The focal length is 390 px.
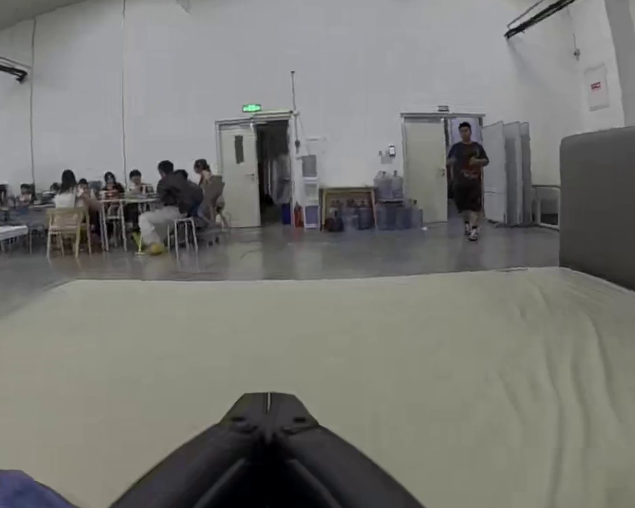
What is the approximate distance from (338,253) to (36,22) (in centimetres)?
842.7

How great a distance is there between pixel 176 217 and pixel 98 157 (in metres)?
3.665

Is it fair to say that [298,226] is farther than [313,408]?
Yes

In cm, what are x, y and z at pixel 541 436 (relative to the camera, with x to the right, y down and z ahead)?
(31.6, 25.4, 45.5)

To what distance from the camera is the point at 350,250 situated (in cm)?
506.0

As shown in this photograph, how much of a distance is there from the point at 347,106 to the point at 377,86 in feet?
2.301

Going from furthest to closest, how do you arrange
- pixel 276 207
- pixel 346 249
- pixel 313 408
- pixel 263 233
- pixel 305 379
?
1. pixel 276 207
2. pixel 263 233
3. pixel 346 249
4. pixel 305 379
5. pixel 313 408

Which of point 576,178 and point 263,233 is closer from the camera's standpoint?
point 576,178

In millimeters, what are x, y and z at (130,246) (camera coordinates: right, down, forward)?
(-2737, -83, 5281)

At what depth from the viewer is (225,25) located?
6.531m

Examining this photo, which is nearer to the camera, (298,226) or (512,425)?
(512,425)

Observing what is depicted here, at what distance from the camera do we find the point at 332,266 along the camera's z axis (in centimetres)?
427.0

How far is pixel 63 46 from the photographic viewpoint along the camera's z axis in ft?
20.809

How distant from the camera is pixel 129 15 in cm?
633.8

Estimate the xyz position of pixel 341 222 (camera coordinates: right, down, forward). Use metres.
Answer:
(0.418, -0.534, 6.702)

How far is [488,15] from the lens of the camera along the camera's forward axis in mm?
6628

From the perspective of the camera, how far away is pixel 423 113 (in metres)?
7.031

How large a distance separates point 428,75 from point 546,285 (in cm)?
688.5

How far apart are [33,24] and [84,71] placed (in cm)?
209.6

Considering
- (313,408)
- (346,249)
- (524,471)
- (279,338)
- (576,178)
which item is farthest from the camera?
(346,249)

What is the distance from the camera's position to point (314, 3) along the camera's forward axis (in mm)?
6516

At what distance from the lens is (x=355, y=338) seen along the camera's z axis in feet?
2.809

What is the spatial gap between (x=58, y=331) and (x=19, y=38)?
9545 mm
